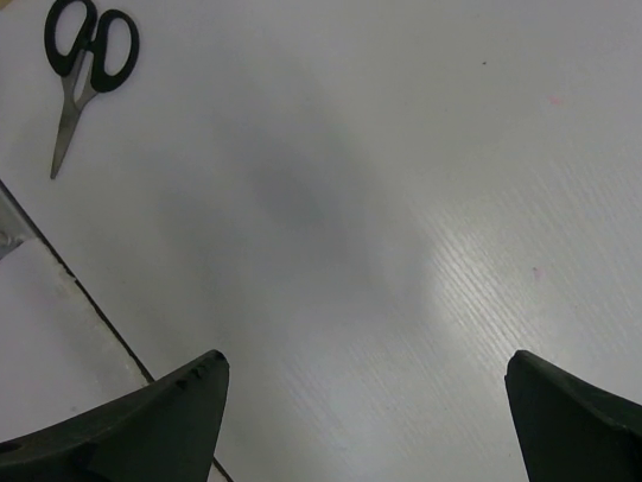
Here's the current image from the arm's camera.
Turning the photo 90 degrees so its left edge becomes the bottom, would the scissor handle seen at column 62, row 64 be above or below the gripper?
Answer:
below
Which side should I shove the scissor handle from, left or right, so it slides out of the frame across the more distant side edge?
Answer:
left
